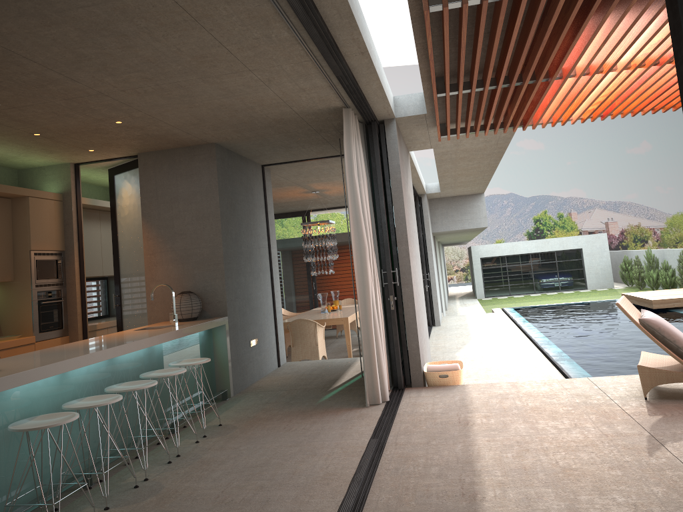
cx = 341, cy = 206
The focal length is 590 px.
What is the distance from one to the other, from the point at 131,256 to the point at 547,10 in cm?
580

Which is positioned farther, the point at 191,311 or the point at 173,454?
the point at 191,311

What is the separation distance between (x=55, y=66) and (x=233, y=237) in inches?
135

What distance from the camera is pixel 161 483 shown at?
402cm

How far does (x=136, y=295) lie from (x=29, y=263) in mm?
1308

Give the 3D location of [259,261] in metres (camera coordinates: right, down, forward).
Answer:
(-1.14, 0.76, 8.14)

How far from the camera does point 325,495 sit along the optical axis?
352cm

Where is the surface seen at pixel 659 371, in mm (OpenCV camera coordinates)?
(2677, 1391, 4964)

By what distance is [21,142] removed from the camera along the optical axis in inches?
243

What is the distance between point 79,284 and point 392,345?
3918 mm

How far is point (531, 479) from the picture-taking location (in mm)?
3528

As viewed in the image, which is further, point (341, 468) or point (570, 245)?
point (570, 245)

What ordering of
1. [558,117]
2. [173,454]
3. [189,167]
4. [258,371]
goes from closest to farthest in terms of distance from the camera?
[173,454], [558,117], [189,167], [258,371]

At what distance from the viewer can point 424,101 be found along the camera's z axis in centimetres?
660

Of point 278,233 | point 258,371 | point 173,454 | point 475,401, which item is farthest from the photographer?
point 278,233

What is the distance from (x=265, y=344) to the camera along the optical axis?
8024 millimetres

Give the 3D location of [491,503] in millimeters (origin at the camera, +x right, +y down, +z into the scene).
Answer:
(824, 1633, 3245)

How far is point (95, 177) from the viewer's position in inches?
332

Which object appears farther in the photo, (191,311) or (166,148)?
(166,148)

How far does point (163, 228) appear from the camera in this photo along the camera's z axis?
277 inches

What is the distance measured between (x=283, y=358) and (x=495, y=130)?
4.51 meters

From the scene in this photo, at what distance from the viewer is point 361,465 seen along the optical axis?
13.1 feet

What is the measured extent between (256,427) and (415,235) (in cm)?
362
